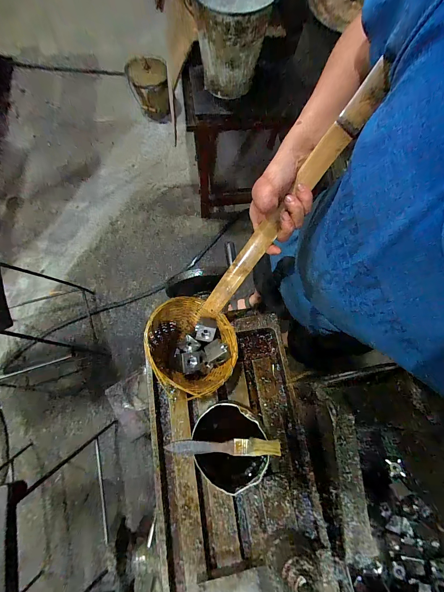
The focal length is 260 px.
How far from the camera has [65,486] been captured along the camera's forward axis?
3.832ft

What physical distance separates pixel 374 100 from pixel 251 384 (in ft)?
1.389

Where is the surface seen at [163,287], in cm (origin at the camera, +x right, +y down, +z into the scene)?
(-31.0, -4.4, 138.2)

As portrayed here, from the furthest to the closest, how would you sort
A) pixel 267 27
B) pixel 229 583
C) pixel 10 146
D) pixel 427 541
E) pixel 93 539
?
pixel 10 146
pixel 93 539
pixel 267 27
pixel 427 541
pixel 229 583

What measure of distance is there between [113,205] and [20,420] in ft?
3.739

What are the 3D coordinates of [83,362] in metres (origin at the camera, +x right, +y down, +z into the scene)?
(-0.664, 0.320, 1.246)

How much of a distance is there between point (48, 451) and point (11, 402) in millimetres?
273

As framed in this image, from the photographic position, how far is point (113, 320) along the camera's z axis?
4.240 feet

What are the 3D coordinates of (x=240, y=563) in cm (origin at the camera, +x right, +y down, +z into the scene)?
(2.6, 36.9, 35.8)

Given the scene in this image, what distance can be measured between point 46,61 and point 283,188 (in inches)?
93.02

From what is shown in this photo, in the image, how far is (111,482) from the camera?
43.20 inches

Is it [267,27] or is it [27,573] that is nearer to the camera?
[267,27]

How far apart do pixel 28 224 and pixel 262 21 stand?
143.9 centimetres

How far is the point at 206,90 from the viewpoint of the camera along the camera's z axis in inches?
35.39

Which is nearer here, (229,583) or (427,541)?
(229,583)

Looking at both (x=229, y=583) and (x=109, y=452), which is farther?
(x=109, y=452)

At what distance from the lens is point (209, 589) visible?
1.095ft

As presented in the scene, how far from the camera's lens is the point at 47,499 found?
1.117m

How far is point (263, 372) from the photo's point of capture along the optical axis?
0.440 meters

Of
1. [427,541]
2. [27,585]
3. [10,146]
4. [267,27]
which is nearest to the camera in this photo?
[427,541]

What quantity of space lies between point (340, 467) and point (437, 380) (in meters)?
0.193

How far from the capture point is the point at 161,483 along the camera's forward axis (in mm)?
384

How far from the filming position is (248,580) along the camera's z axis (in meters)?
0.339
